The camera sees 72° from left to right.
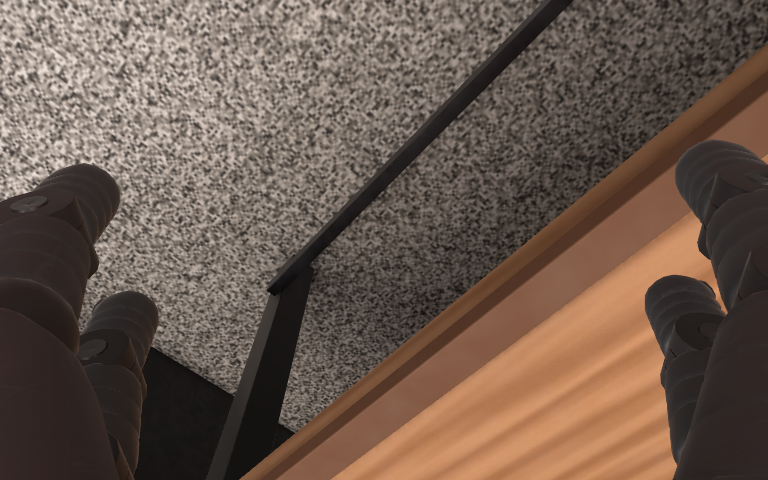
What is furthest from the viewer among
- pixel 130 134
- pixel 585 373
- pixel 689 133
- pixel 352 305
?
pixel 352 305

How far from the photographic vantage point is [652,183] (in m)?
0.37

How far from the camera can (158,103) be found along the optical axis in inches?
47.70

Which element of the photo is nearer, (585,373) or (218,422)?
(585,373)

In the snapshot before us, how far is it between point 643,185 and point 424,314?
45.20 inches

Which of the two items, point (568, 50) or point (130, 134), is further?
point (130, 134)

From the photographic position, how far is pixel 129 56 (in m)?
1.16

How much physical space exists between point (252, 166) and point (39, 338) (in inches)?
49.61

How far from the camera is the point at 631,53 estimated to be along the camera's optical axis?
1146 mm

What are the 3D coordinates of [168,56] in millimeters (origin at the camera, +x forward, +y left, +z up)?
(1161, 470, 400)

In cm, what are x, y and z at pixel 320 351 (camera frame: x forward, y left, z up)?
(156.3, 18.7, -32.7)

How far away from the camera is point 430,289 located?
1.45 metres

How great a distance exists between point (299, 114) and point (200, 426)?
915mm

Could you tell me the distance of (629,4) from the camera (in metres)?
1.10

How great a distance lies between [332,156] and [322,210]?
0.481 ft

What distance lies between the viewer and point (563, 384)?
47.4cm

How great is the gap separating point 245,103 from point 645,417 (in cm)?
102.4

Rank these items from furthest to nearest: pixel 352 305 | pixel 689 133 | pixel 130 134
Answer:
pixel 352 305
pixel 130 134
pixel 689 133

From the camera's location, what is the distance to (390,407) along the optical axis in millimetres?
476

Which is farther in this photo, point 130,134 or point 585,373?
point 130,134

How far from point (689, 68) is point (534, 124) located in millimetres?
344

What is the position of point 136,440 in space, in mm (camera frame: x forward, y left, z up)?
(108, 50, -41)

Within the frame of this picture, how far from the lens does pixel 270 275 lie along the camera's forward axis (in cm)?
143.5
